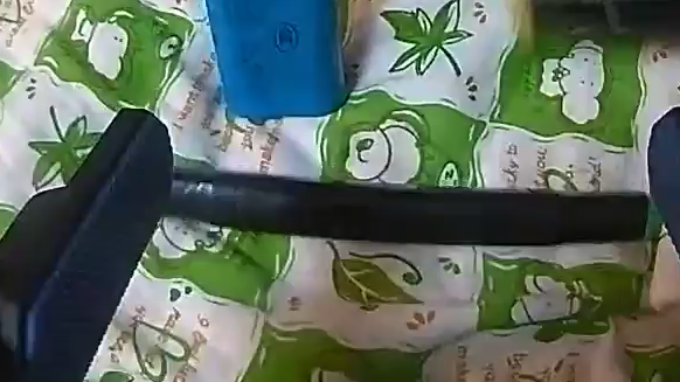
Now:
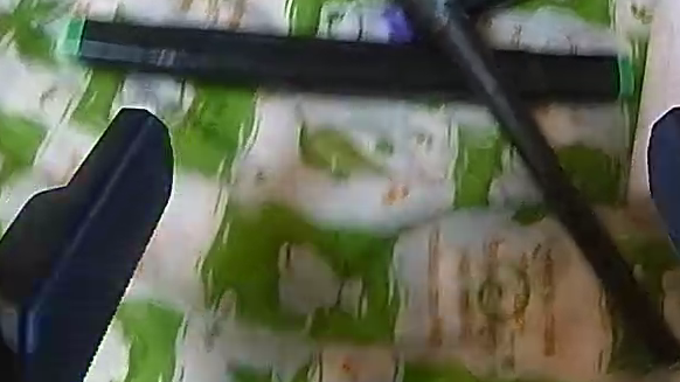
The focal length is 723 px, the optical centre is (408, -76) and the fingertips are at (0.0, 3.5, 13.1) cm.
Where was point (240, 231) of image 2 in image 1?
[275, 354]
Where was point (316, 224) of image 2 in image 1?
[348, 345]
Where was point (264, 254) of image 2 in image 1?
[298, 374]
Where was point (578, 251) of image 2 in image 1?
[600, 364]
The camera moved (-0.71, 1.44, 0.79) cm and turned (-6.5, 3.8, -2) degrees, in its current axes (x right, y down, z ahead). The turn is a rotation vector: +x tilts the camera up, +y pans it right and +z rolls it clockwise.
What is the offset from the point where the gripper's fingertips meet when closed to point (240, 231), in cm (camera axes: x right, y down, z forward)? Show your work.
Same point in image 1: (275, 354)
Lens distortion: too large to triangulate
Estimated depth: about 14.2 cm
Right of the camera: about -3.6 cm
Down from the camera: about 6.6 cm
Offset = (right, down, depth) - fingertips = (-3.6, 6.6, 14.2) - (0.0, 3.5, 13.1) = (-3.6, 3.1, 1.1) cm
Between the fingers? no
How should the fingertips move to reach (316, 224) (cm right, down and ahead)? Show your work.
Same point in image 1: (348, 345)
Lens distortion: too large to triangulate
Estimated depth: about 14.8 cm
Right of the camera: about -2.0 cm
Down from the camera: about 6.6 cm
Offset = (right, down, depth) - fingertips = (-2.0, 6.6, 14.8) - (0.0, 3.5, 13.1) = (-2.0, 3.1, 1.7) cm
Between the fingers? no
